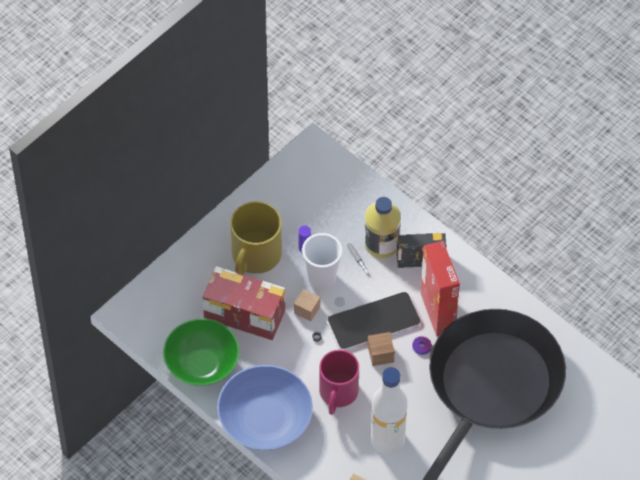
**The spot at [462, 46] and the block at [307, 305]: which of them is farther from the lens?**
It's the spot at [462, 46].

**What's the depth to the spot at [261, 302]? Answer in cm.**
About 470 centimetres.

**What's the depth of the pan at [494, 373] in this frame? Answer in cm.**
Roughly 471 centimetres from the viewpoint.

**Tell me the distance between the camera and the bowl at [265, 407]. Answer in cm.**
Around 467 centimetres.

